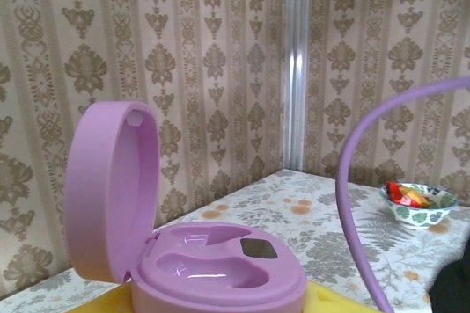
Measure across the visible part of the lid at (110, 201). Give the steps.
Physical span: about 3.6 cm
Edges: (105, 280), (117, 102)
Apparent span = sqrt((117 - 105)^2 + (280 - 102)^2) = 178 px
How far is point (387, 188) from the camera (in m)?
0.64
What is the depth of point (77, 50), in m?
0.50
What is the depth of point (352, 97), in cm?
83.3
